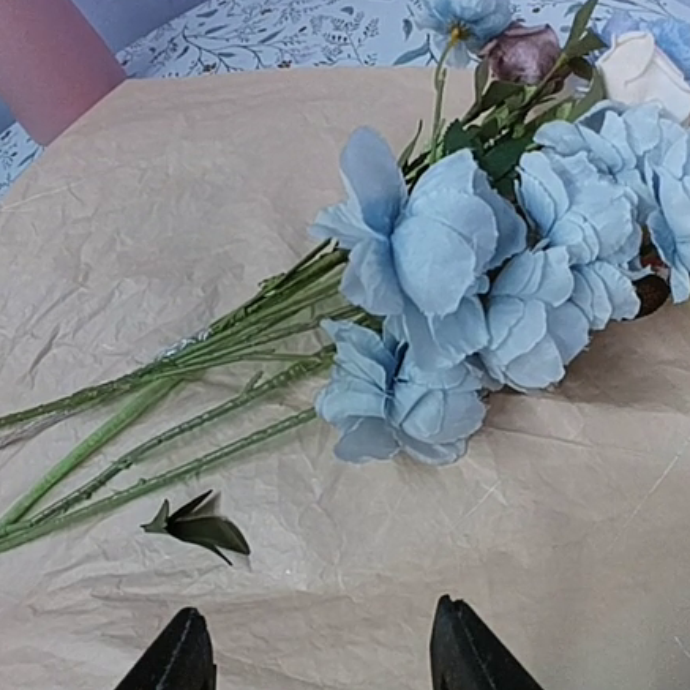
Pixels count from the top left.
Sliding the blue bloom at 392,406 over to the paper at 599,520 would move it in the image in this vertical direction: down.
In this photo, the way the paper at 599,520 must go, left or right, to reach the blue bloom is left.
